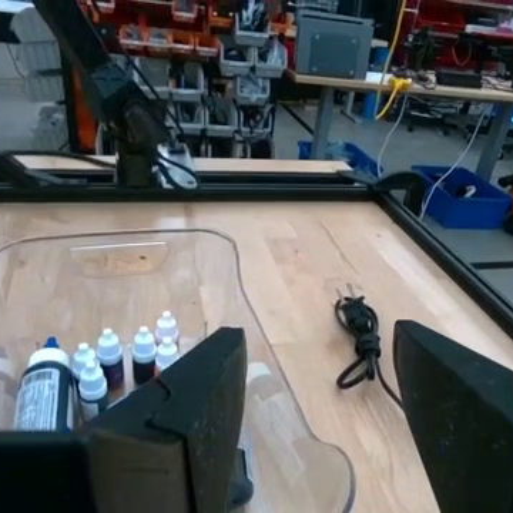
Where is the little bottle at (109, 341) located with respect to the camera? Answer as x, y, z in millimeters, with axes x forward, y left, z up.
[326, 119, -57]
